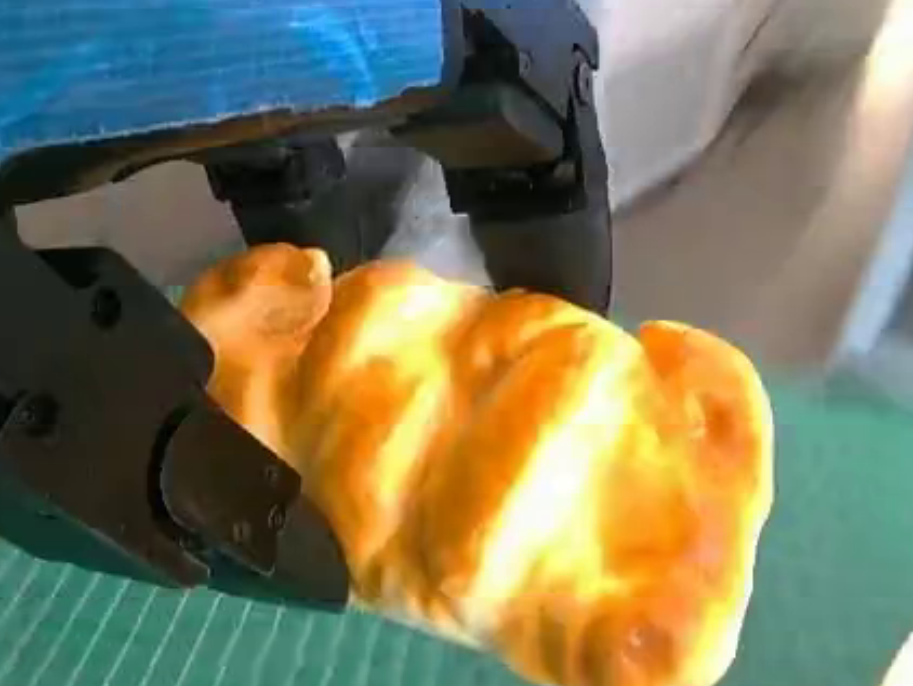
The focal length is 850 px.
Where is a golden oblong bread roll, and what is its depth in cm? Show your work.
Pixel: (539, 561)
Endpoints: (426, 623), (501, 294)
Size in pixels = √((501 − 426)² + (623 − 294)²) = 337 px
True size ≈ 4.5 cm
Depth = focal length × true size ÷ size in pixels = 850 × 4.5 ÷ 337 = 11.4 cm
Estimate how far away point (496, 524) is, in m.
0.10
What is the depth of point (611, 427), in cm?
11.1
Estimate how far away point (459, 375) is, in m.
0.12
